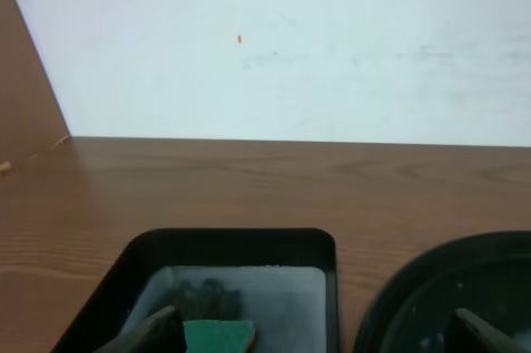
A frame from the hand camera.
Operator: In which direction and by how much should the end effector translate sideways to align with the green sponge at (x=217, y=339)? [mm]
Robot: Approximately 66 mm to the left.
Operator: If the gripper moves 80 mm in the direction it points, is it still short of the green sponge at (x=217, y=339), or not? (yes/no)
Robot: Yes.
